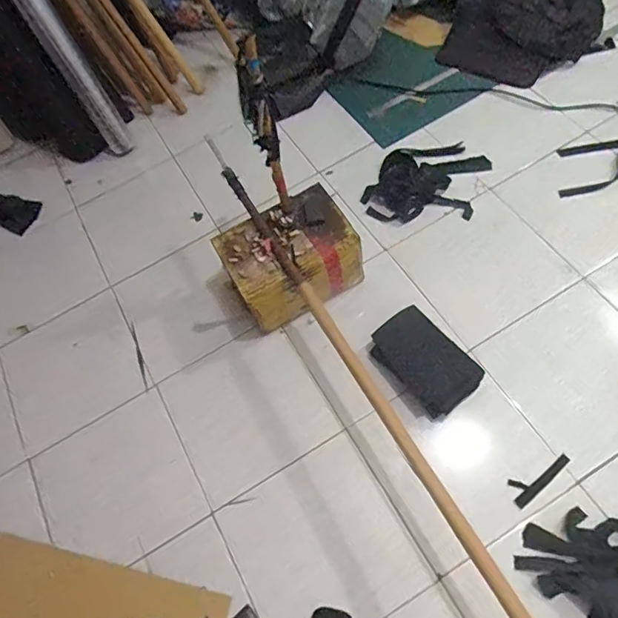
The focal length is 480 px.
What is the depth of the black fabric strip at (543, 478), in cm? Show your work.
Endpoints: (514, 502), (565, 454)
Actual size ≈ 17.0 cm
Size in pixels = √((565 − 514)² + (502 − 454)²) = 70 px
Depth = focal length × actual size / size in pixels = 480 × 17.0 / 70 = 116.6 cm
